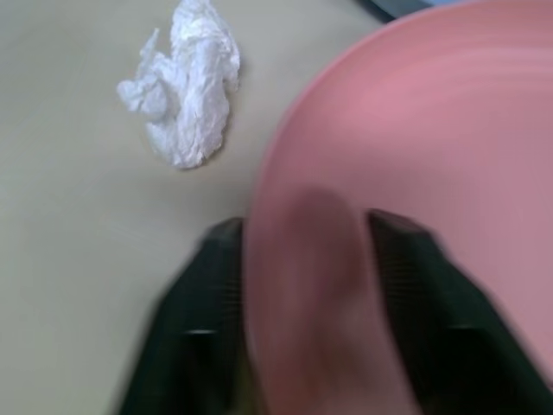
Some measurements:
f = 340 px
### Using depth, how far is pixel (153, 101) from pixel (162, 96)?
approx 0.3 centimetres

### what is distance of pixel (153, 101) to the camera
Roughly 10.6 centimetres.

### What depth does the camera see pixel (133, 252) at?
11.1 centimetres, roughly.

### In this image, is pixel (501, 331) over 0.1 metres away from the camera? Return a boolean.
false

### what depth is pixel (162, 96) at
Somewhere near 10.7 centimetres.

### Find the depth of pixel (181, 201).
12.1 centimetres, roughly.

